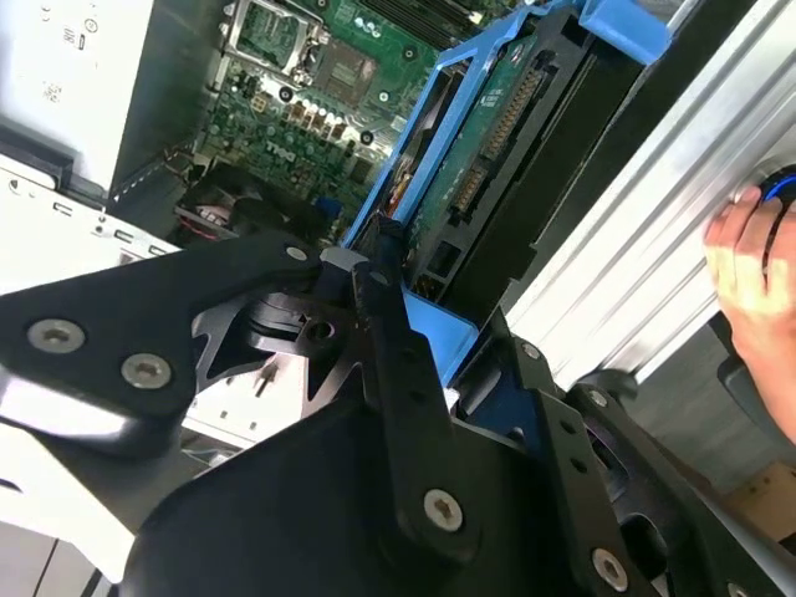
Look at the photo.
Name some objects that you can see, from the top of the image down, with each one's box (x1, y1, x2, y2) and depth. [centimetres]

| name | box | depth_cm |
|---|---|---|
| green motherboard | [198, 0, 438, 240] | 40.2 |
| cardboard box | [728, 463, 796, 542] | 189.6 |

